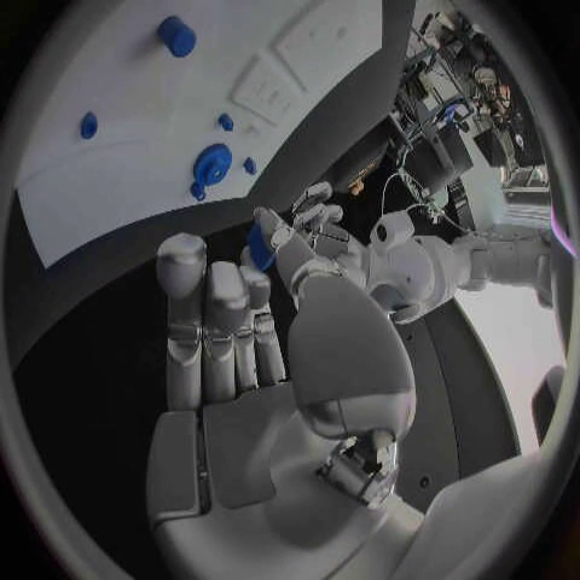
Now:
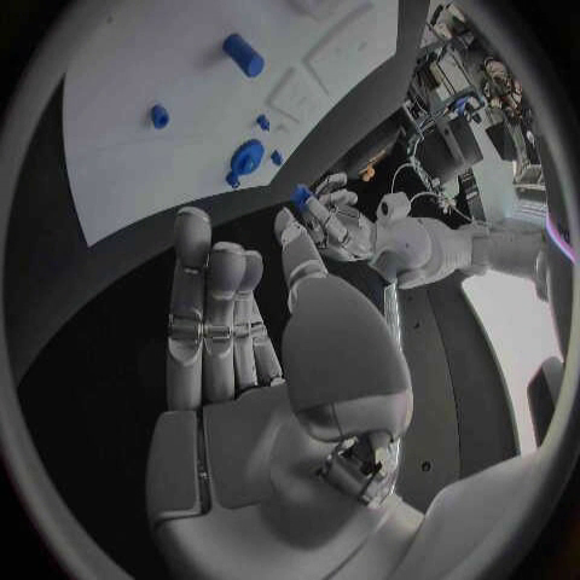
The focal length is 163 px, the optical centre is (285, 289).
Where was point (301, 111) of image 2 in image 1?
[274, 111]
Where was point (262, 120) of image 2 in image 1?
[226, 120]
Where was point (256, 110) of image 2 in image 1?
[217, 108]
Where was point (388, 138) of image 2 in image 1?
[377, 150]
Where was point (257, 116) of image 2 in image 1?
[219, 116]
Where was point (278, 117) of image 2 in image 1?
[246, 117]
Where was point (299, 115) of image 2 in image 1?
[271, 115]
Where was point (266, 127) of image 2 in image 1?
[231, 129]
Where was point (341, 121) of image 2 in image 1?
[324, 126]
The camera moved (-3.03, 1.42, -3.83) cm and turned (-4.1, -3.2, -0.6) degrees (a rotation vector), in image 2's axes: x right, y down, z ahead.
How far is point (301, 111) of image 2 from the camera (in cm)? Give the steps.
Match in image 1: (274, 111)
Lens distortion: too large to triangulate
Estimated depth: about 19.8 cm
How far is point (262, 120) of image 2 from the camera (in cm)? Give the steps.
Match in image 1: (226, 120)
Lens distortion: too large to triangulate
Estimated depth: about 17.1 cm
